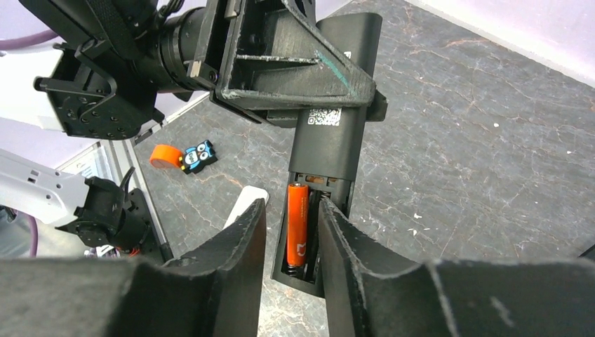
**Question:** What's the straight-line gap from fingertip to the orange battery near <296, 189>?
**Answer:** 0.8 centimetres

